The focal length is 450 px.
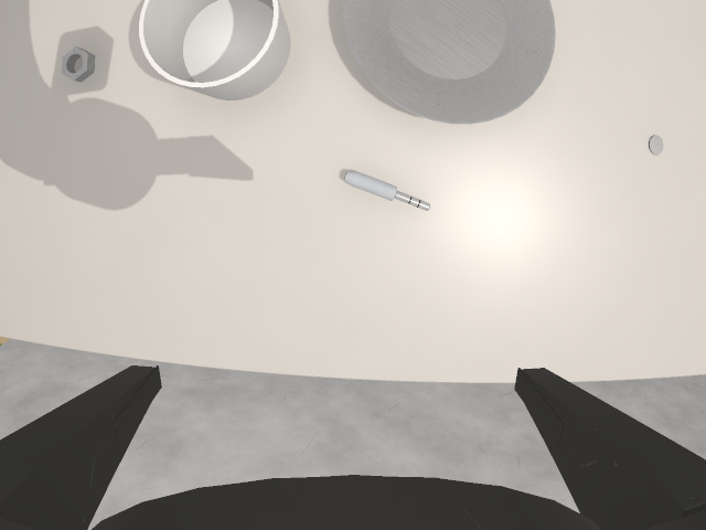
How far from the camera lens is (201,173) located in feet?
1.115

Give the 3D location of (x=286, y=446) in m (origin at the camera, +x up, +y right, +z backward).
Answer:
(-0.171, -0.062, -0.399)

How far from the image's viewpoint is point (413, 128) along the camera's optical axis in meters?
0.340

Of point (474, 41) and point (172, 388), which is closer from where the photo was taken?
point (474, 41)

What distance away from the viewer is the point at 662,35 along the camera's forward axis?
324 millimetres

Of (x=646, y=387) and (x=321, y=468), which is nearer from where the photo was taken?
(x=321, y=468)

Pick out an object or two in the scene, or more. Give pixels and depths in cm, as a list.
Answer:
- plug (382,189): 33.9 cm
- coin (655,145): 34.9 cm
- plate (452,53): 32.2 cm
- mug (216,44): 31.0 cm
- nut (71,62): 30.0 cm

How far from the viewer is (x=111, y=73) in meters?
0.312

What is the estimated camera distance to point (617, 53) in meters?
0.328

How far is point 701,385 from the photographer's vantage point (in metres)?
0.547

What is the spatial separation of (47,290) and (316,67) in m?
0.315

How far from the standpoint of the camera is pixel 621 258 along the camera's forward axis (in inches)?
14.90

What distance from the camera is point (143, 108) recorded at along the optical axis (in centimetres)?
32.3

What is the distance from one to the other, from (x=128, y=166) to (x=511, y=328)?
360 millimetres

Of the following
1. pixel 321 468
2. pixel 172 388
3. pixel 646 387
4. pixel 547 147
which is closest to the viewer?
pixel 547 147

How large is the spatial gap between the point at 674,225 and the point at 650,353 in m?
0.138

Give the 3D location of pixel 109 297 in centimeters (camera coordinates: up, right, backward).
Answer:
(-2.9, -21.7, -36.2)

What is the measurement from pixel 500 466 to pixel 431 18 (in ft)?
1.311
